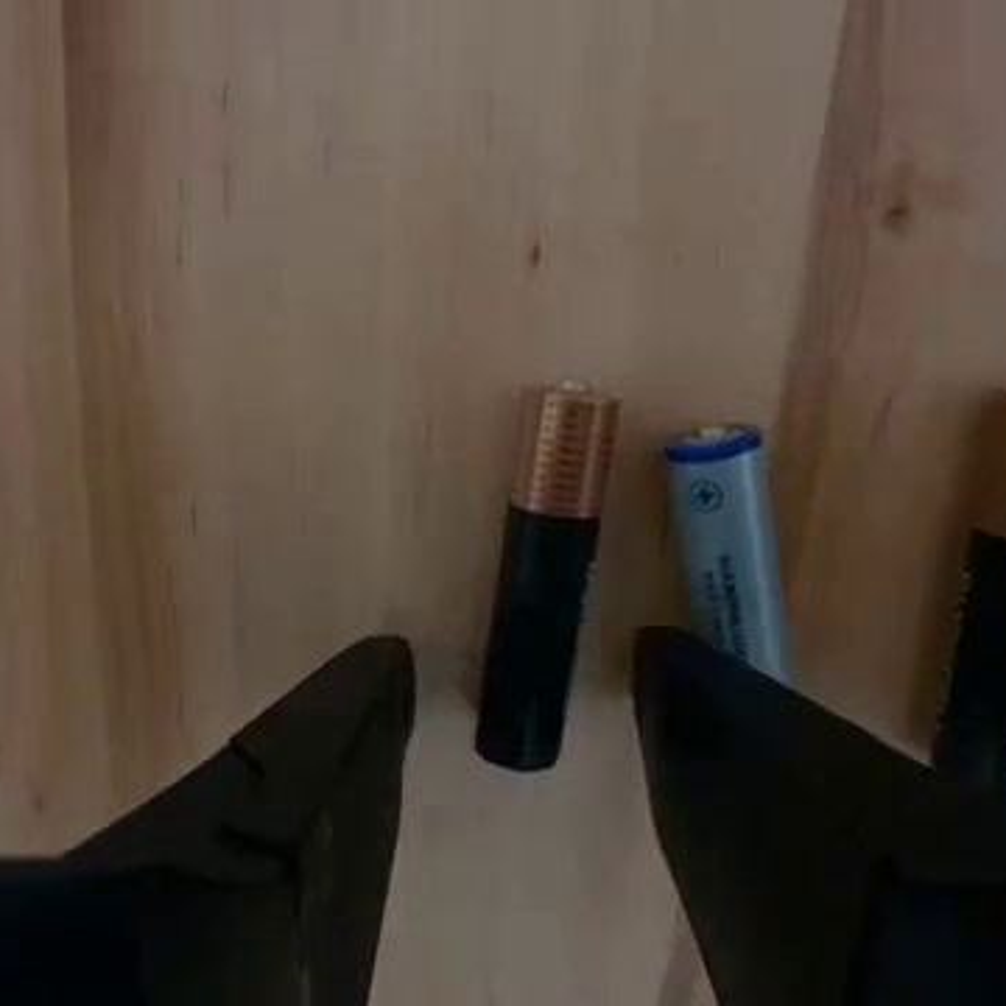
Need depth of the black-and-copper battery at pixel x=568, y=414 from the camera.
roughly 3.7 in

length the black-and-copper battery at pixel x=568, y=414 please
roughly 1.7 in

